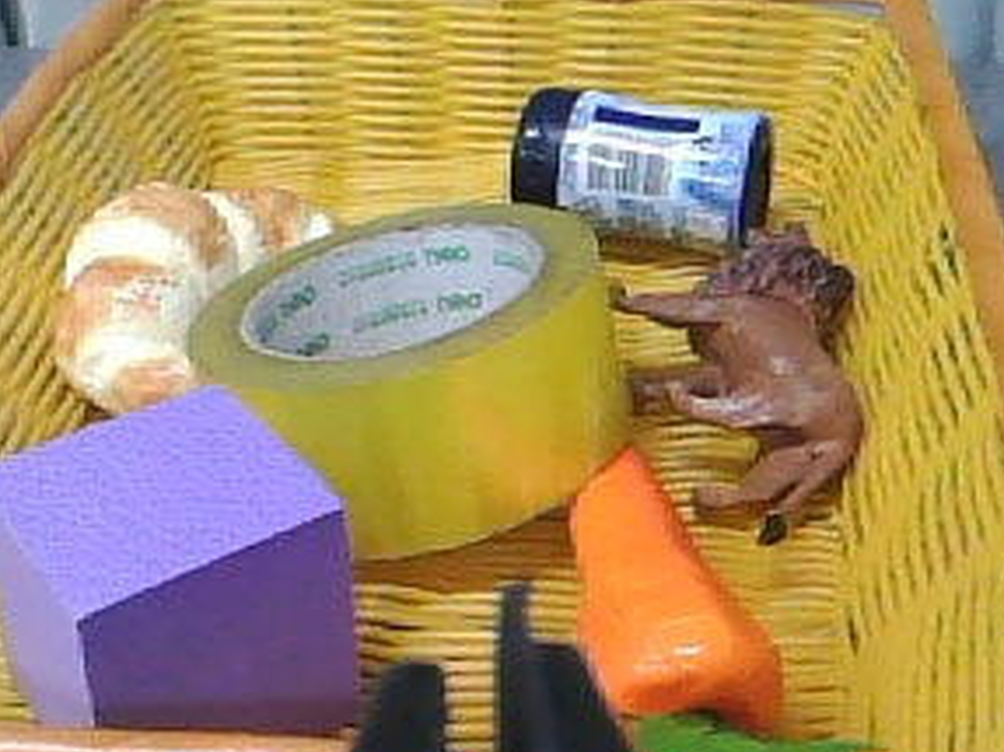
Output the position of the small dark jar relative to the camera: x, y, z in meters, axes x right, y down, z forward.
[0.060, -0.046, 0.540]

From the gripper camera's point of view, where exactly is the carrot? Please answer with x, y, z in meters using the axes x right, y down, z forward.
[0.044, 0.057, 0.358]

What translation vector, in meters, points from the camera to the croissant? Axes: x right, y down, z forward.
[-0.083, -0.009, 0.479]

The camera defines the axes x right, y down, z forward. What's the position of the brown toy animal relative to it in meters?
[0.084, 0.017, 0.461]

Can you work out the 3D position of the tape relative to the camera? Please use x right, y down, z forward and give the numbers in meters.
[-0.009, 0.013, 0.398]

